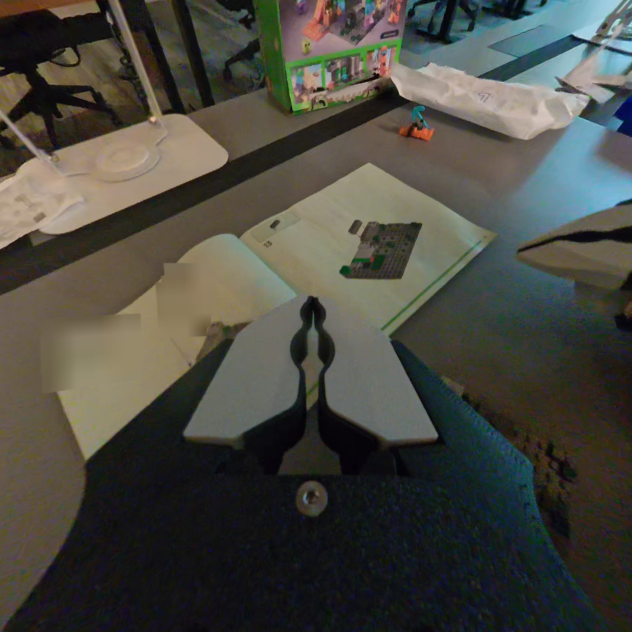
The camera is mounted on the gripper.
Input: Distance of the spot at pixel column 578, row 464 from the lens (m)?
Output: 0.177
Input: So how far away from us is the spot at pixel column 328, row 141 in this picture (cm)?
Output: 36.8
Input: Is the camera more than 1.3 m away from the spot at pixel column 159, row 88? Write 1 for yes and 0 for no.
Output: 1
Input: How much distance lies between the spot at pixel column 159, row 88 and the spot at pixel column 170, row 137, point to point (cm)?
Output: 227.1
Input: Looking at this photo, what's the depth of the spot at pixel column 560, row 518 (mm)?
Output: 160
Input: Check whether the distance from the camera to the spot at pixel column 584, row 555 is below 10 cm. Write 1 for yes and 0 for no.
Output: 0
